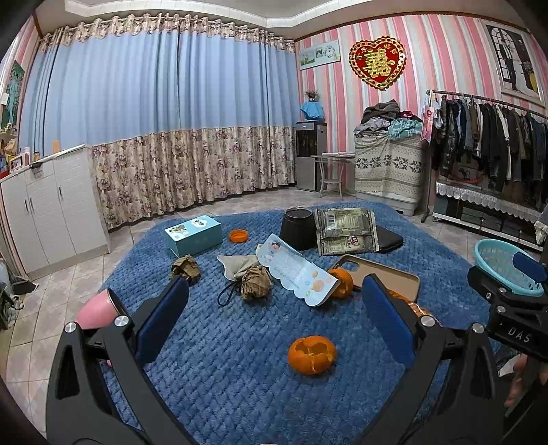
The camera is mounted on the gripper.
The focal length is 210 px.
**So how far away from us is the orange lid located at (x=239, y=235) in this picture? Answer in cm. Leave out the unit.**
47

**Estimate the real-world distance between the orange lid located at (x=239, y=235) and the orange peel cup located at (x=311, y=354). Answer in cm. Leave out the unit.**
33

**Which of the light-blue card located at (x=296, y=270) and the orange peel cup located at (x=311, y=354) is at the front, depth-wise?**
orange peel cup

**Depth estimate for the spot at pixel (x=157, y=275), please. Answer in cm. Leave out the unit.**
33

**Which sits closer to the camera, the spot at pixel (x=397, y=281) or the spot at pixel (x=203, y=178), in this frame?**
spot at pixel (x=397, y=281)

**Which is closer: the spot at pixel (x=215, y=170), the spot at pixel (x=194, y=108)?**
spot at pixel (x=194, y=108)

